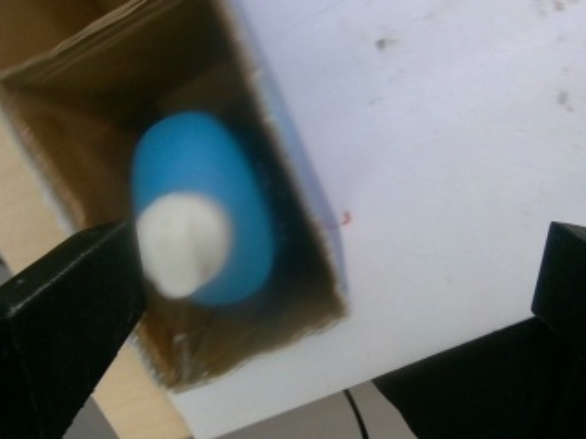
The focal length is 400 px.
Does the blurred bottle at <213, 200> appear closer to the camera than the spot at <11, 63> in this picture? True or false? True
